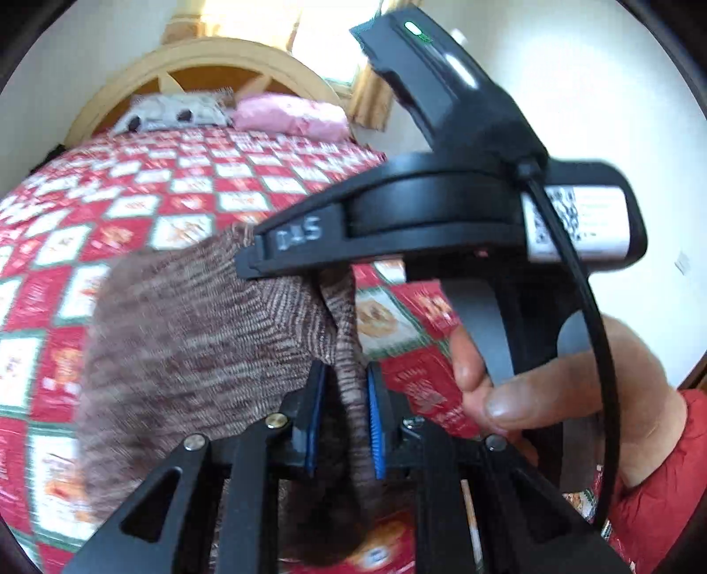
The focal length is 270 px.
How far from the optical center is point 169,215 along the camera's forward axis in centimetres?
30.8

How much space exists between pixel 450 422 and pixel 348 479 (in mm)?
115

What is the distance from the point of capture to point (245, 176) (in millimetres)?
491

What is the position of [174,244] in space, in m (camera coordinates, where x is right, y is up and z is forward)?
(-0.199, 0.066, 0.266)

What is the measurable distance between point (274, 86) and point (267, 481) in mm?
1728

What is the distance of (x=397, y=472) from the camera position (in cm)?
6.6

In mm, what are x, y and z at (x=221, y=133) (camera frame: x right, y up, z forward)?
(-492, 667, 841)

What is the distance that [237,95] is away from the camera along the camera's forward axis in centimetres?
110.3

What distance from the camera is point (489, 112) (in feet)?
0.21

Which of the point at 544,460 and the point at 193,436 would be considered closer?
the point at 193,436

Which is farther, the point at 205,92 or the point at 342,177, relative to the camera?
the point at 205,92

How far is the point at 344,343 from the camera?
0.13 meters

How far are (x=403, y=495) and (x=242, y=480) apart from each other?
4.04 inches

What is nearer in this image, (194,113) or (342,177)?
(342,177)

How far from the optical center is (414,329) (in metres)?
0.26

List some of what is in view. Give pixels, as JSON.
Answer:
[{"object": "brown marled knit sweater", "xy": [199, 345]}, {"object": "red sleeve", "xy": [653, 507]}]

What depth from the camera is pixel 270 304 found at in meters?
0.15

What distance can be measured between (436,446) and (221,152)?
81.3 cm
